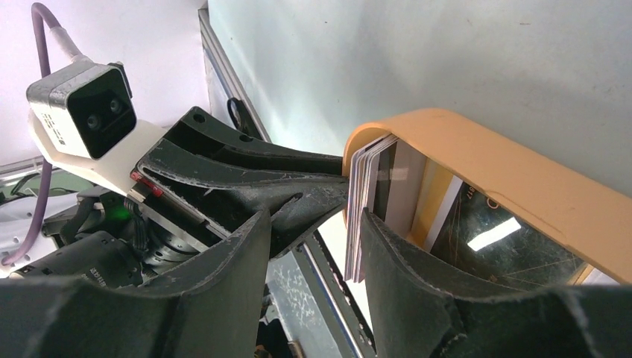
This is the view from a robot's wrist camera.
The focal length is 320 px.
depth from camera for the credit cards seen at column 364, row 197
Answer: Roughly 16 centimeters.
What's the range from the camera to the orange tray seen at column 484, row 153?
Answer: Roughly 12 centimeters.
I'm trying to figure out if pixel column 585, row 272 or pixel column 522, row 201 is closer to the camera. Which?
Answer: That would be pixel column 522, row 201.
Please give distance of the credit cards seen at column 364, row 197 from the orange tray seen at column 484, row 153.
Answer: Roughly 6 centimeters in a straight line.
